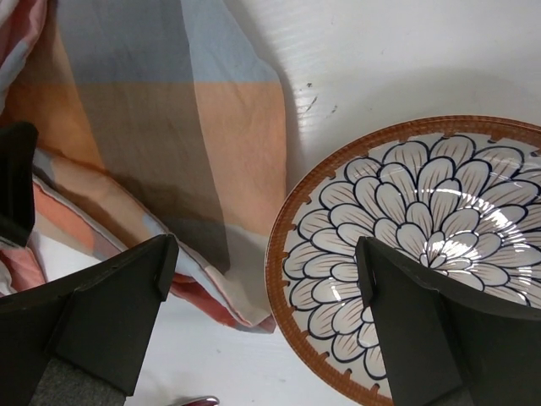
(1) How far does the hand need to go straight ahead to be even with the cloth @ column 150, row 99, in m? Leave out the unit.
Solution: 0.120
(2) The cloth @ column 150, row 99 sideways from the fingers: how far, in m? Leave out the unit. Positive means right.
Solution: -0.084
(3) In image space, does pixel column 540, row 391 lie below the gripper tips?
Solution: yes
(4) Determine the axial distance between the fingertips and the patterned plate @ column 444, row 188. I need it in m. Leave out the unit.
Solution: 0.055
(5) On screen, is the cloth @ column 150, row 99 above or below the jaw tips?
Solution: above
